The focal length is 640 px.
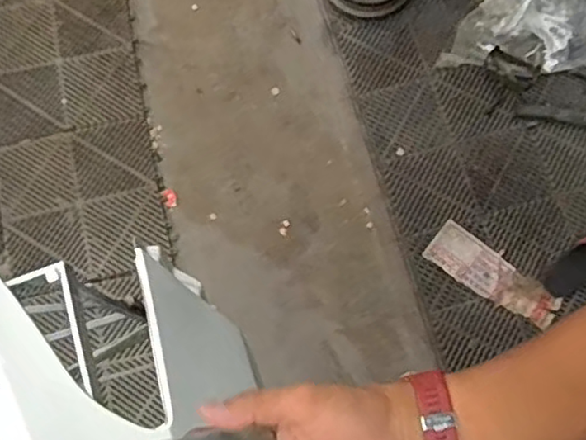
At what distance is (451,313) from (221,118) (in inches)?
29.91

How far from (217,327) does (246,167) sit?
3.259 ft

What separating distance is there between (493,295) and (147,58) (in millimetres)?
1082

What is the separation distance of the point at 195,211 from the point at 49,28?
65.9 cm

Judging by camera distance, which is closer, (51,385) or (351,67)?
(51,385)

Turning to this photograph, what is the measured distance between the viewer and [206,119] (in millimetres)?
1684

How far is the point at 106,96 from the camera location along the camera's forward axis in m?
1.708

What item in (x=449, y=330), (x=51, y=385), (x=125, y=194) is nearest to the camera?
(x=51, y=385)

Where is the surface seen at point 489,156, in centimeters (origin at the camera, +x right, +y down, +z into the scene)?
(48.9, -15.5, 160.4)

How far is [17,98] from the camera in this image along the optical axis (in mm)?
1719

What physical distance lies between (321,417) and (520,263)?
1257mm

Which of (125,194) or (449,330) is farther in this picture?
(125,194)

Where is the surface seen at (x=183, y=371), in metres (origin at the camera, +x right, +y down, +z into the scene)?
(-0.104, 0.145, 0.604)

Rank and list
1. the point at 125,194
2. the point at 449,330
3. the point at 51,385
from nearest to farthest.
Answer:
the point at 51,385 → the point at 449,330 → the point at 125,194

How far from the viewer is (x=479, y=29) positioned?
1.687m

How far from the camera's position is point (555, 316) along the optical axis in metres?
1.455

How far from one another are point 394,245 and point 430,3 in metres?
0.667

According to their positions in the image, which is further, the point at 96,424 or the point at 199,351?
the point at 199,351

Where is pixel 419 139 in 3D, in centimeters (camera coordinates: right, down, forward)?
(32.0, -19.8, 162.8)

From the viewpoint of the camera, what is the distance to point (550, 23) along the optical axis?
1681mm

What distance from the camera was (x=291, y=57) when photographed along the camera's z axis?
170.9 cm

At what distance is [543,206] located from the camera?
61.21 inches

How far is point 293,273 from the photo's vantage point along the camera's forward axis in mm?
1546
